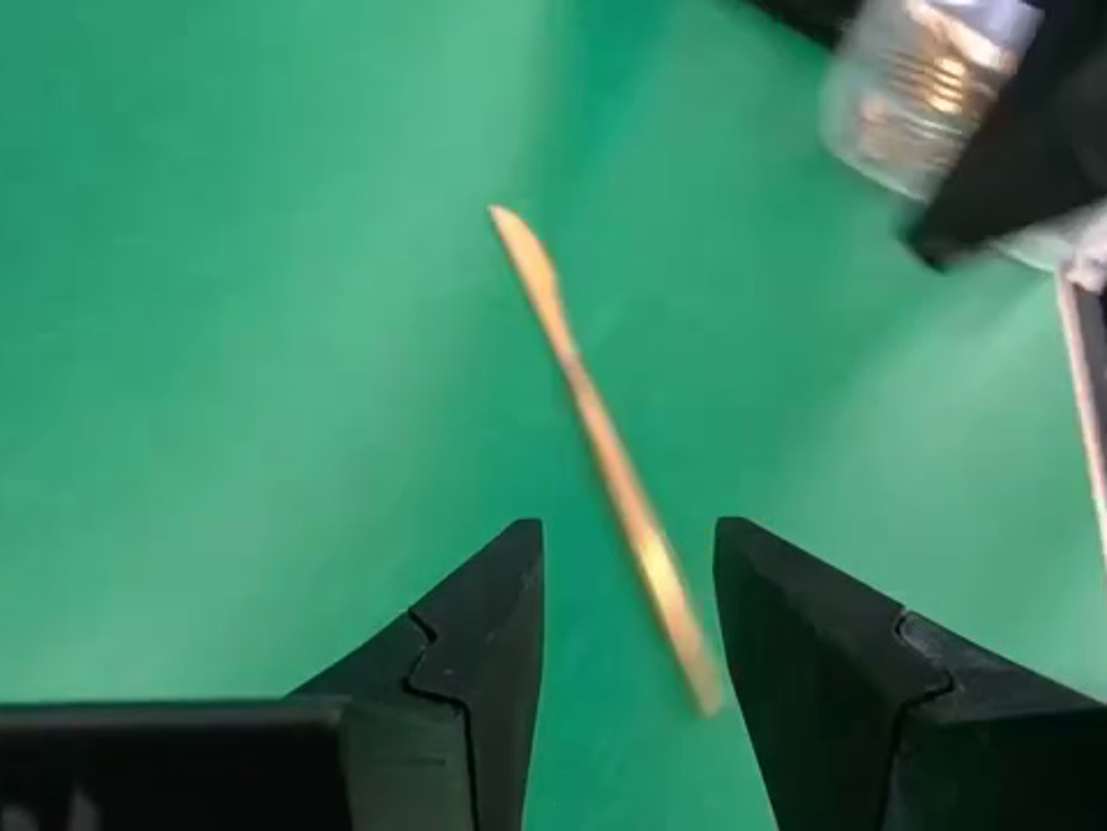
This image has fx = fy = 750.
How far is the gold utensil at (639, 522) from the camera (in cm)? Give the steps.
Physical size ~ 21.9 cm
Edge pixels: (510, 211), (717, 710)
Apparent size = sqrt((717 - 510)**2 + (710 - 211)**2) = 540 px
Depth = focal length * physical size / apparent size = 750 * 21.9 / 540 = 30.4 cm
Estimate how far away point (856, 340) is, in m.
0.375
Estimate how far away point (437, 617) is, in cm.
7.4
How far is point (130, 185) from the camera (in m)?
0.267
